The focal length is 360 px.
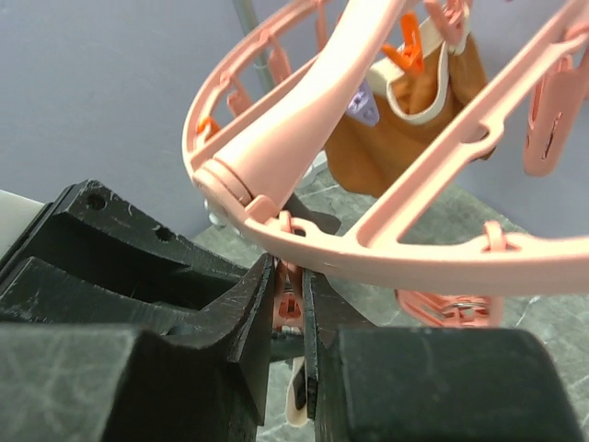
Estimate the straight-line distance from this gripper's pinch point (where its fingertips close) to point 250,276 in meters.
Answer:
0.034

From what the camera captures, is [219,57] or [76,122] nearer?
[76,122]

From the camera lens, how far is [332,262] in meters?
0.114

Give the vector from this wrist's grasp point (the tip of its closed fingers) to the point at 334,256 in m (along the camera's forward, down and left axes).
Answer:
(-0.038, -0.007, -0.015)

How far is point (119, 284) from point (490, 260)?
14.7cm

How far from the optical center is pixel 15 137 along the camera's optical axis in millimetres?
449

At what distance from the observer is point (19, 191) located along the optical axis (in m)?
0.486

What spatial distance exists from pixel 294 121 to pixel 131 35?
43.2 cm

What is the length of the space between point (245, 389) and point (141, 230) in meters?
0.111

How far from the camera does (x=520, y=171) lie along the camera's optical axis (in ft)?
1.606

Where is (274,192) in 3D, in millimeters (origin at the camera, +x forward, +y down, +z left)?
(133, -10, 10)

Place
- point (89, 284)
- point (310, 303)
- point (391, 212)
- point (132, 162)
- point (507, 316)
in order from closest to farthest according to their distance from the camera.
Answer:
point (310, 303)
point (391, 212)
point (89, 284)
point (507, 316)
point (132, 162)

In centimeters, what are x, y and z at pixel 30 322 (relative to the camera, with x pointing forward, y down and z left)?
(12.2, 3.5, 9.2)

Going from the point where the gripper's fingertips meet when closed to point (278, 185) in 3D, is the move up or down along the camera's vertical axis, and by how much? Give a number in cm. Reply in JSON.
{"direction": "up", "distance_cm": 3.1}

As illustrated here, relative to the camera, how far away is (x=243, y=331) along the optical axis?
76 mm

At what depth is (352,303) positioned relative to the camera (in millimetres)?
526

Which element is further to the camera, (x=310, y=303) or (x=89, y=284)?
(x=89, y=284)

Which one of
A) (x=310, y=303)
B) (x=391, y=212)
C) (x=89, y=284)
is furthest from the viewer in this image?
(x=89, y=284)

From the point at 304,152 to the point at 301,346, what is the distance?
8.3 centimetres

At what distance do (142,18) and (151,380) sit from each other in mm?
527

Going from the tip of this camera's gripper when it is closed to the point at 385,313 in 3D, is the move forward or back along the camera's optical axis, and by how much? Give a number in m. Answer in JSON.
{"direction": "forward", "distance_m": 0.357}

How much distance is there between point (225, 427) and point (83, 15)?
50.7 cm

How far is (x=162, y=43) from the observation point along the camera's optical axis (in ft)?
1.574

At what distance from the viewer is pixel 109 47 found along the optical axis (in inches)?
17.67

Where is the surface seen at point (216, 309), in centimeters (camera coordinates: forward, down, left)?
(8.9, 2.2, 2.1)

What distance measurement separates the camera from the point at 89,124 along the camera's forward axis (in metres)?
0.487

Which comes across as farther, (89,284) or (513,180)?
(513,180)
